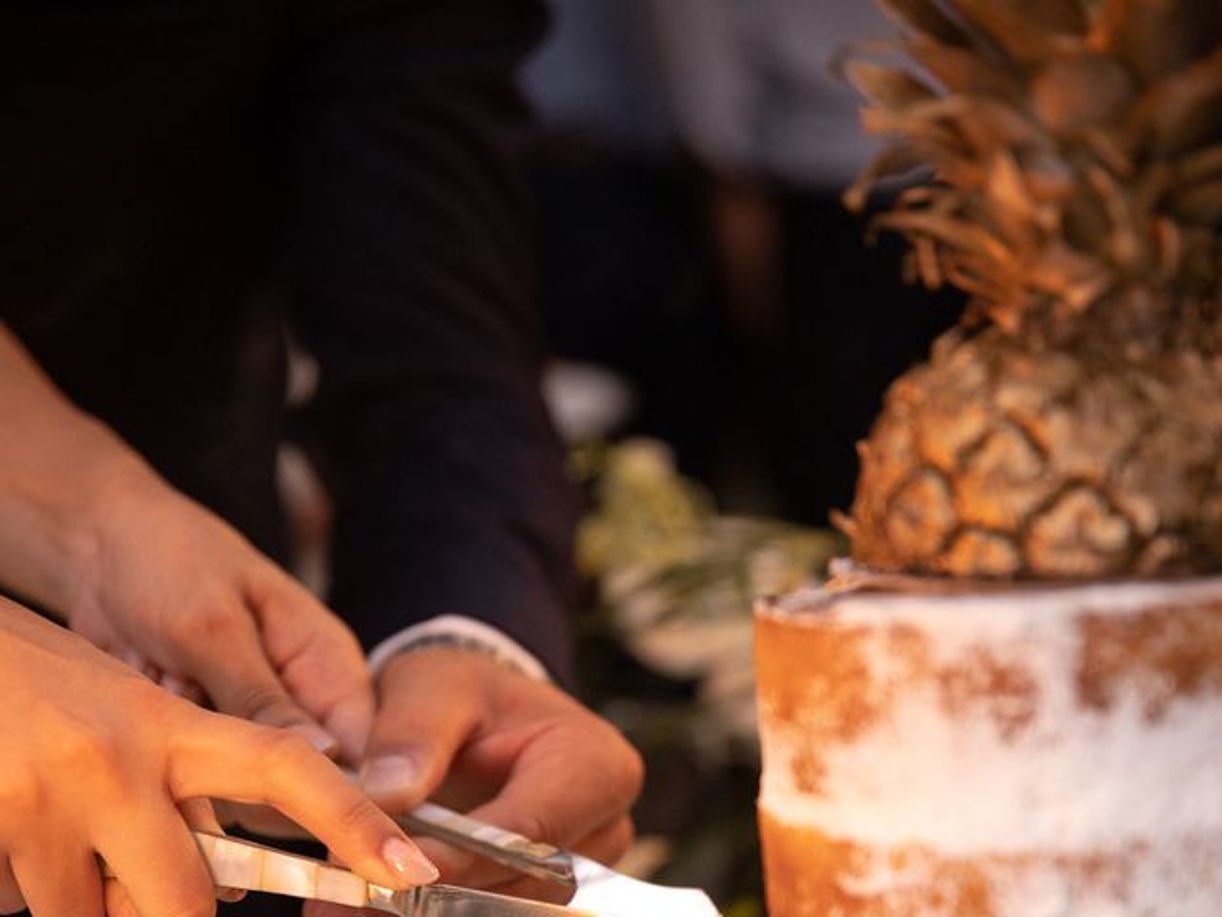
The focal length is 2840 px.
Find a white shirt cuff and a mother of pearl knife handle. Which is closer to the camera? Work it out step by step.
White shirt cuff: at (459, 640), depth ≈ 125.5 cm
Mother of pearl knife handle: at (281, 874), depth ≈ 96.3 cm
Depths: 96.3 < 125.5
Closer to the camera: mother of pearl knife handle
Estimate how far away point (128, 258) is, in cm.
141.2
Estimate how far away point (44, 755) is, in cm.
95.0
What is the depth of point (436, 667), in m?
1.191
